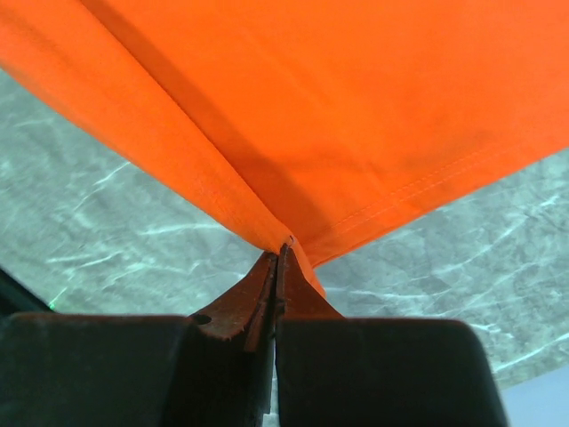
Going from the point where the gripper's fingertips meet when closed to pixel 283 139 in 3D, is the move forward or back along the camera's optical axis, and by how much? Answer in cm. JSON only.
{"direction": "forward", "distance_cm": 1.9}

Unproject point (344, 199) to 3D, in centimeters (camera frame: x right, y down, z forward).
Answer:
(2.9, -0.6, 18.8)

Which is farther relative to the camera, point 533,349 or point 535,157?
point 533,349

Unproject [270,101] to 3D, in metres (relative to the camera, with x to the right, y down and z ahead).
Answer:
(-0.009, -0.050, 0.160)

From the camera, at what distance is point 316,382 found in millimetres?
30

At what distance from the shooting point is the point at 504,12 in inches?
6.06

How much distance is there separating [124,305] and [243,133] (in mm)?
132

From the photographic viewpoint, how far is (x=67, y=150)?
0.167 m

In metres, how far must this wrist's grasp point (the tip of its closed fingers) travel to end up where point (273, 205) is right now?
0.043

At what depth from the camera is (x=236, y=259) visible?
0.205 m

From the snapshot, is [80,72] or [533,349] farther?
[533,349]

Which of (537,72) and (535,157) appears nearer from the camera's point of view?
(537,72)

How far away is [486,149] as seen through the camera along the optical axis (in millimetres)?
183

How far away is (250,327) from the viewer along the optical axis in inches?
1.55

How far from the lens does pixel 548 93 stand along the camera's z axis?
6.77 inches

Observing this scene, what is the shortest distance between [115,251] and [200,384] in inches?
7.01

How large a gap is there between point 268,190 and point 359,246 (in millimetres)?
66

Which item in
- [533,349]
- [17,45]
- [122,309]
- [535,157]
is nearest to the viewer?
[17,45]

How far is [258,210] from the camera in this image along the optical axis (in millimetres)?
169

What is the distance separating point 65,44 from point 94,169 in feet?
0.187

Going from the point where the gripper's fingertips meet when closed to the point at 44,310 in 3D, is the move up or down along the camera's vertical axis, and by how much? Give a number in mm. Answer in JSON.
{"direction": "down", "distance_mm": 42}

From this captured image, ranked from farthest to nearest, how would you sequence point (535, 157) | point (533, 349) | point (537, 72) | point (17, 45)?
point (533, 349)
point (535, 157)
point (537, 72)
point (17, 45)

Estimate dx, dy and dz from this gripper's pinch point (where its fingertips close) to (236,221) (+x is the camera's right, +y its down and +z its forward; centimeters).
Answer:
(-2.1, -1.4, 1.8)

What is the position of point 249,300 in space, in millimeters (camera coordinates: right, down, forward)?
(-11, 23, 89)

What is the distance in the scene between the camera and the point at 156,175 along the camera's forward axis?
166 mm

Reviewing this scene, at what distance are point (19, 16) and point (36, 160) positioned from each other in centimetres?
6.2

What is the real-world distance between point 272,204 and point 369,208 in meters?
0.053
